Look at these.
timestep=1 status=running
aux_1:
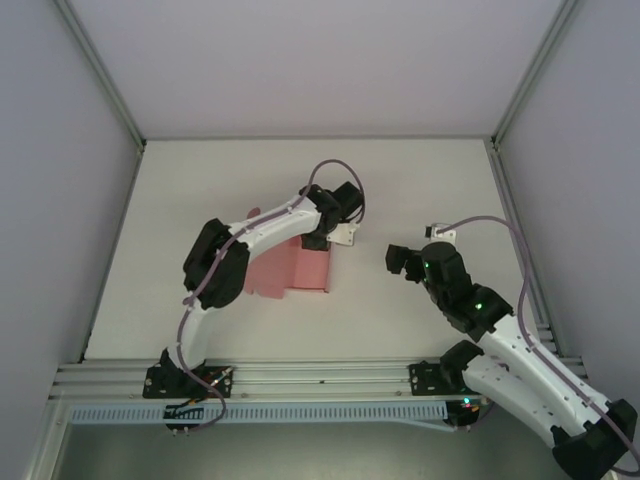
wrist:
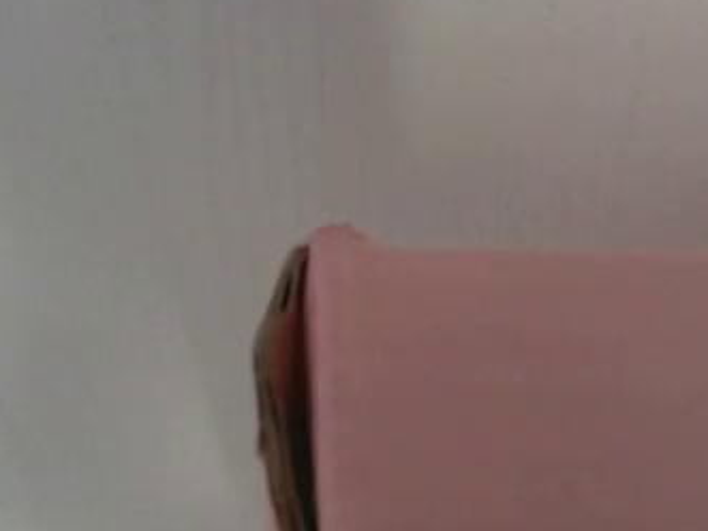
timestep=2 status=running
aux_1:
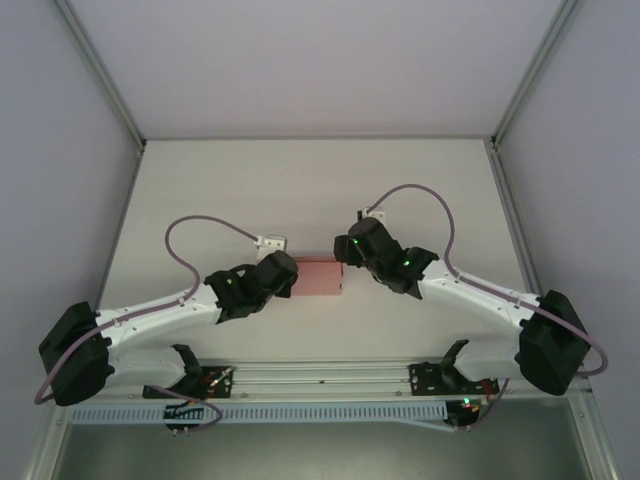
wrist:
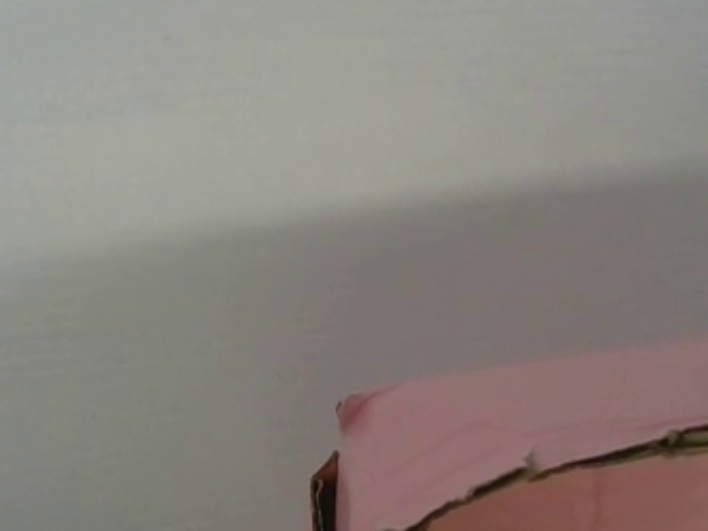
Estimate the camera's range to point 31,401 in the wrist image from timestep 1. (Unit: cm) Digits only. 21.1
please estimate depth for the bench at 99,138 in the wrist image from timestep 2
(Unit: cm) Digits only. 22.8
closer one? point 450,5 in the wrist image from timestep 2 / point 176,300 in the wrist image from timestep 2 point 176,300 in the wrist image from timestep 2
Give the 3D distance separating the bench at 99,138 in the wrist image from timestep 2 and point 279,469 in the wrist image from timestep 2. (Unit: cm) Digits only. 10.2
